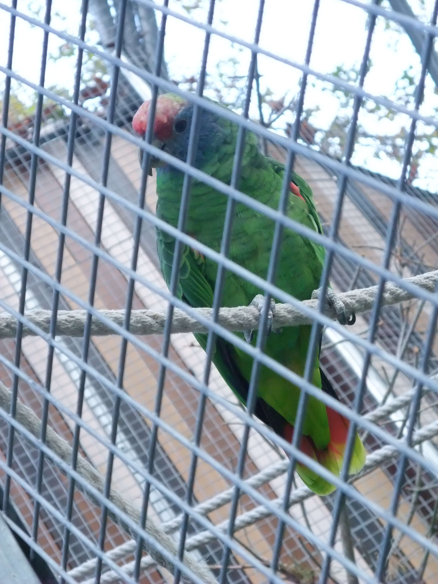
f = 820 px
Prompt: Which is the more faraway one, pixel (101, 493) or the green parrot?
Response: The green parrot

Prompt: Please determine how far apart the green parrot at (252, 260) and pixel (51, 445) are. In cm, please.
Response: 22.2 centimetres

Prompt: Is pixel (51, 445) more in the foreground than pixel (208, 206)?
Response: Yes

